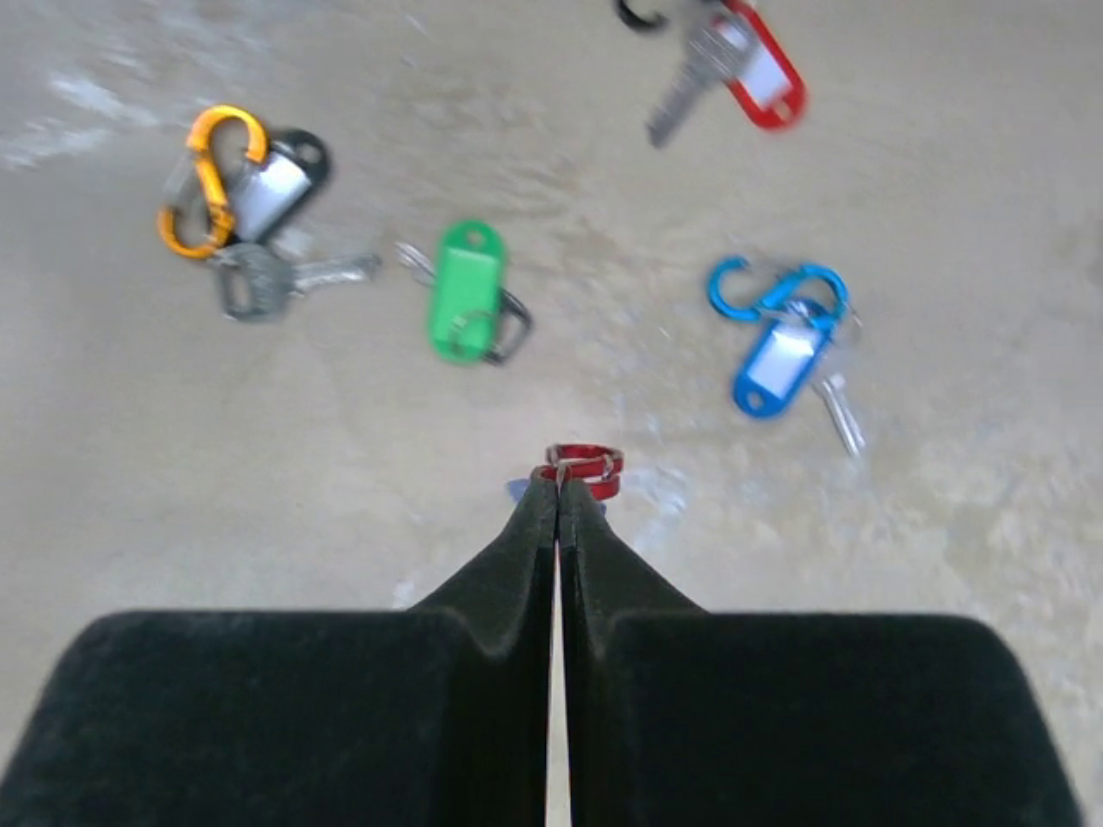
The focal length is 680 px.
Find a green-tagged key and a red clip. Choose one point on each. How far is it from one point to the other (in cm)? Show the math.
Green-tagged key: pixel (466, 305), depth ≈ 23.1 cm
Red clip: pixel (771, 93), depth ≈ 23.9 cm
Difference across the image ≈ 13.2 cm
Depth difference = 23.9 - 23.1 = 0.8 cm
Total distance = √(difference across the image² + depth difference²) = √(13.2² + 0.8²) = 13.2 cm
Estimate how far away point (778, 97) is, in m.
0.240
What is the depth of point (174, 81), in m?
0.218
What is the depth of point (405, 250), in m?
0.232
